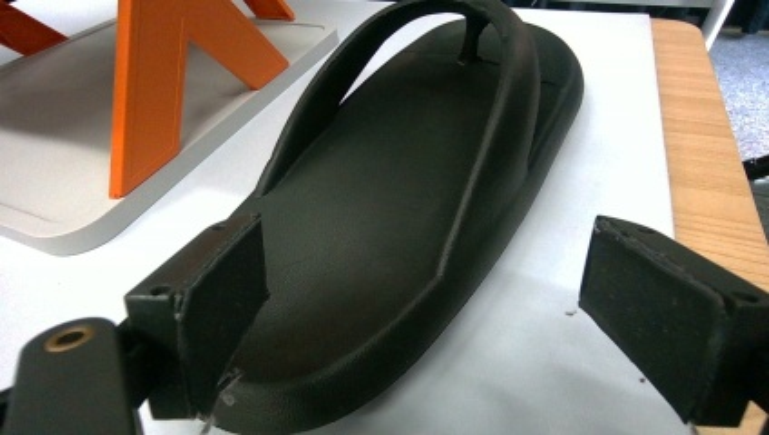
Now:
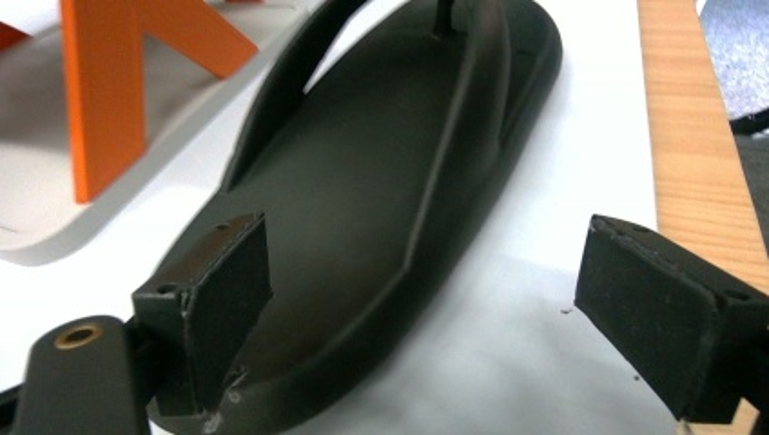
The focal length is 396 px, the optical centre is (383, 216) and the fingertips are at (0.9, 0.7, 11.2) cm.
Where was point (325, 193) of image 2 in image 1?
[357, 202]
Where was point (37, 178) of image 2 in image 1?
[71, 172]
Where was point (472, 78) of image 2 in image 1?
[507, 100]
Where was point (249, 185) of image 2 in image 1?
[282, 190]
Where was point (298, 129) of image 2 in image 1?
[331, 140]
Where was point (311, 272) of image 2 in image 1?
[342, 277]
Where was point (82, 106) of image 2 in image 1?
[127, 106]
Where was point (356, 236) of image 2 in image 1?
[387, 245]
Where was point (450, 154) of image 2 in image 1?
[484, 171]
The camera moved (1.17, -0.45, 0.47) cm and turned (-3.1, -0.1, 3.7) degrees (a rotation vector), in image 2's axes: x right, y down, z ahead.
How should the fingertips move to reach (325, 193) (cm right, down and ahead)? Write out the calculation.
Match in image 1: (357, 202)
Lens distortion: small
Without the rotation = (357, 202) rotated by (3.1, 0.1, -3.7) degrees = (356, 182)
Disparity in x = 356 - 325 = 31 px
Pixels from centre = 356 - 383 = -27 px
Depth = (focal length * move right - pixels from centre * move ahead) / disparity = (396 * 1.17 - (-27) * 0.47) / 31 = (463.32 - (-12.69)) / 31 = 476.01 / 31 = 15.4 cm
Right of the camera = (x - centre x) * depth / focal length = (325 - 383) * 15.4 / 396 = -2.3 cm
Down from the camera = (y - centre y) * depth / focal length = (193 - 216) * 15.4 / 396 = -0.9 cm
Offset = (right, down, depth) - fingertips = (-2.3, -0.9, 15.4) - (0.9, 0.7, 11.2) = (-3.2, -1.6, 4.2) cm
Is that point where the fingertips would close? no
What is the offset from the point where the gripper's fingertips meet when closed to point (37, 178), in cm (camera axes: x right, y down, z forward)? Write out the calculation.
Match in image 1: (71, 172)
Lens distortion: small
Without the rotation = (71, 172) rotated by (3.1, 0.1, -3.7) degrees = (67, 171)
Disparity in x = 67 - 37 = 30 px
Pixels from centre = 67 - 383 = -316 px
Depth = (focal length * move right - pixels from centre * move ahead) / disparity = (396 * 1.17 - (-316) * 0.47) / 30 = (463.32 - (-148.52)) / 30 = 611.84 / 30 = 20.4 cm
Right of the camera: about -18.1 cm
Down from the camera: about -2.0 cm
Offset = (right, down, depth) - fingertips = (-18.1, -2.0, 20.4) - (0.9, 0.7, 11.2) = (-19.0, -2.7, 9.2) cm
Is that point where the fingertips would close? no
